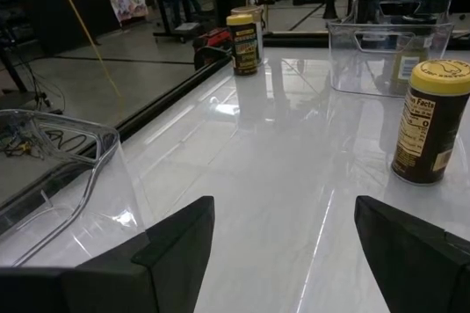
the yellow-lidded spice jar max extent = 4.5 inches.
lens-to-yellow-lidded spice jar distance = 9.3 inches.
